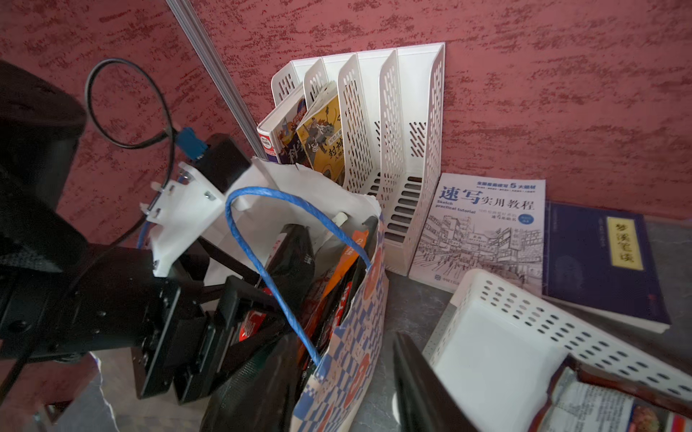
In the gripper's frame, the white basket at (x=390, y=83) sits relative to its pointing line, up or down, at 8.6 cm up.
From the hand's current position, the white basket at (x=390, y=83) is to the right.
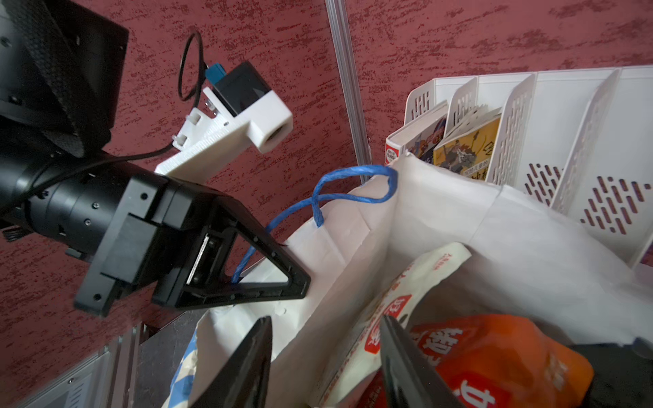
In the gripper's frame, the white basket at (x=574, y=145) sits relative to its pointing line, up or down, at 2.3 cm up.
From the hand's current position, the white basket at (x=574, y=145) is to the right.
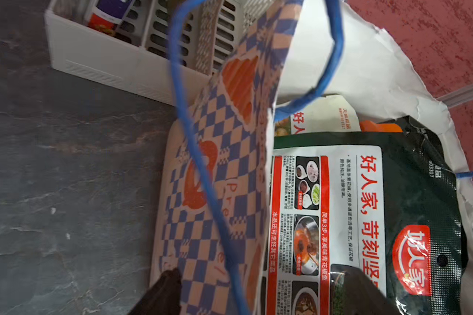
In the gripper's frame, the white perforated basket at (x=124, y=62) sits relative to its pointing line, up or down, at 3.7 cm up.
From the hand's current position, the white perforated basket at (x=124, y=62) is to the left.
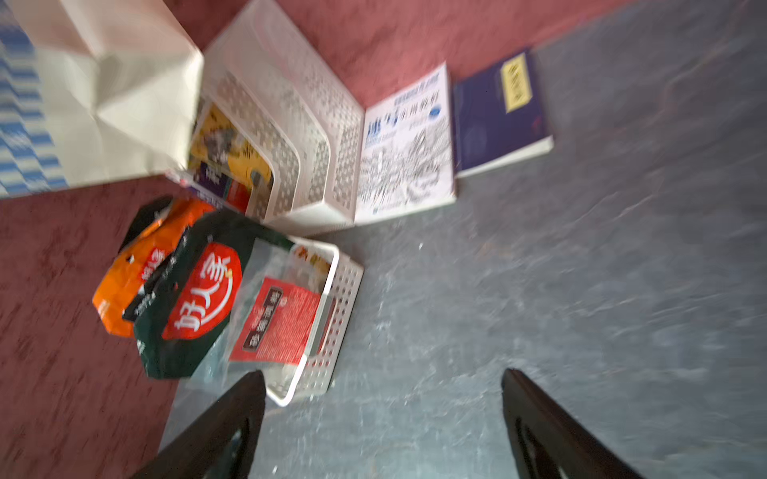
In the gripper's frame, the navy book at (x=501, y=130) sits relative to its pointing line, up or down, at 3.9 cm up.
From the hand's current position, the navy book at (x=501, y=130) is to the right.
